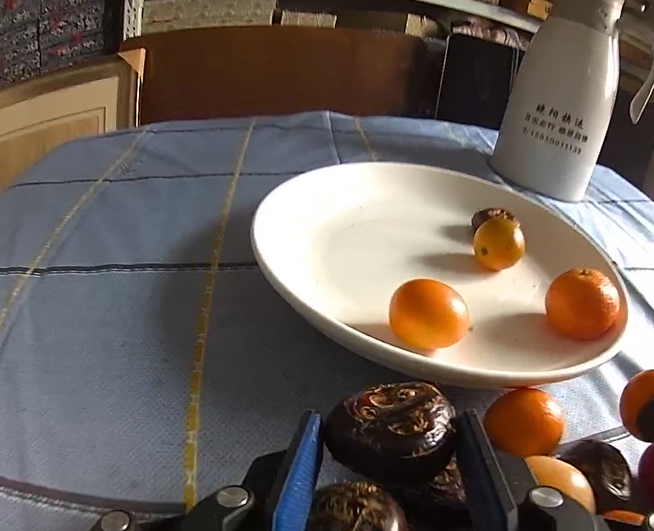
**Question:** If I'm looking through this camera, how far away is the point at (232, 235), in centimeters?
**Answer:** 30.3

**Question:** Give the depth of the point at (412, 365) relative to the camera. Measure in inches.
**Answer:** 6.1

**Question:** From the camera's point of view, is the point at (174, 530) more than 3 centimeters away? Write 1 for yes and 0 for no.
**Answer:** 1

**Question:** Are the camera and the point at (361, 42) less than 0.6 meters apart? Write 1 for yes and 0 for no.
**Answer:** 0

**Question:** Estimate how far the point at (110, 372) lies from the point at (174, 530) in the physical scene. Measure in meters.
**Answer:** 0.144

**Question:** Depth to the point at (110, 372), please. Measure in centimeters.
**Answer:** 18.7

